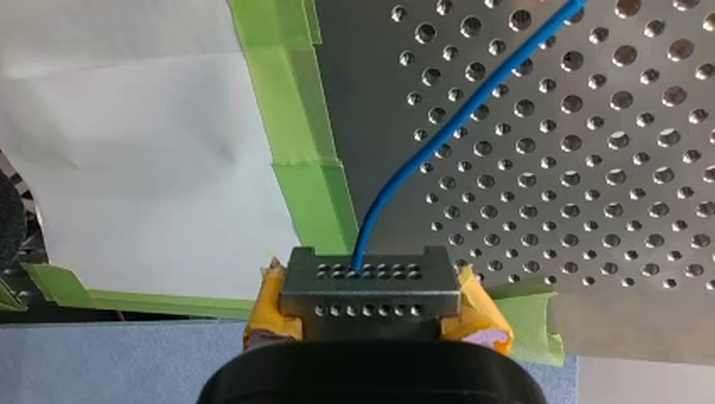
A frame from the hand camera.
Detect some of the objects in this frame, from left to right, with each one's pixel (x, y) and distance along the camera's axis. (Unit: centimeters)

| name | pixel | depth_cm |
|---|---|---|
| green masking tape | [9, 302] | 50.3 |
| white paper sheet | [37, 37] | 29.9 |
| green masking tape | [59, 285] | 46.9 |
| white paper sheet | [155, 177] | 34.0 |
| green masking tape | [279, 37] | 24.9 |
| perforated metal plate | [589, 175] | 25.0 |

